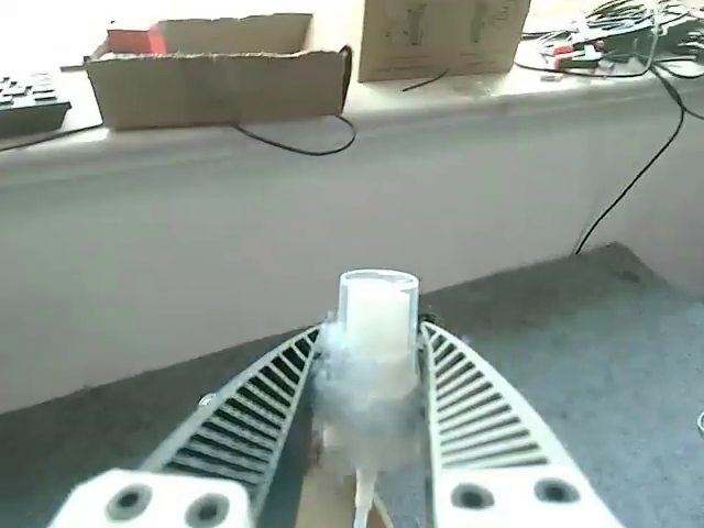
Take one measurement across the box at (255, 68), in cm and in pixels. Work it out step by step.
Real size ≈ 18.2 cm
Endpoints: (90, 79), (350, 62)
Apparent size = √((350 − 90)² + (79 − 62)²) = 261 px
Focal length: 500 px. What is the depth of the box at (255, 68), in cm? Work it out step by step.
Depth = focal length × real size / apparent size = 500 × 18.2 / 261 = 34.9 cm
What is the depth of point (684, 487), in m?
0.443
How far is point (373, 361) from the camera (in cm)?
12.3
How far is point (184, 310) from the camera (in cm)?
50.9
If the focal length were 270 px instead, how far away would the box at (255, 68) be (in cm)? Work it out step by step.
Depth = focal length × real size / apparent size = 270 × 18.2 / 261 = 18.8 cm
